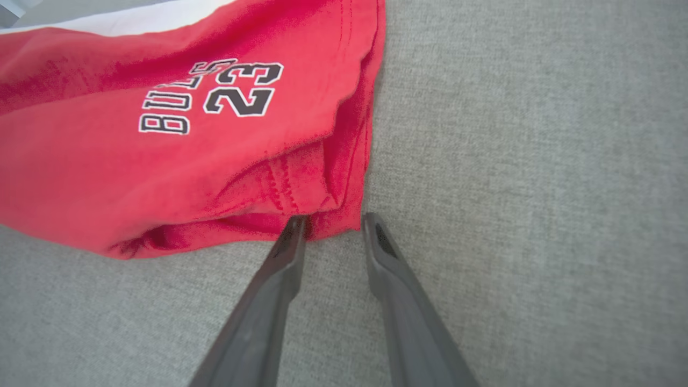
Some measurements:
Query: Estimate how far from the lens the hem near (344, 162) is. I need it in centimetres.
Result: About 9.7 cm from the camera.
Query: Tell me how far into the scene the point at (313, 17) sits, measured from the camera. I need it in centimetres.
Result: About 12.4 cm from the camera.
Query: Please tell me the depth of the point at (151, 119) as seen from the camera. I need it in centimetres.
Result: Estimated at 10.8 cm.
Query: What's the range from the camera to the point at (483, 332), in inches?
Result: I'd estimate 3.1 in.
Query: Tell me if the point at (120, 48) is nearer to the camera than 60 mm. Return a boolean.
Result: false
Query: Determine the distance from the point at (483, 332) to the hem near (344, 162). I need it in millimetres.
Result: The distance is about 71 mm.
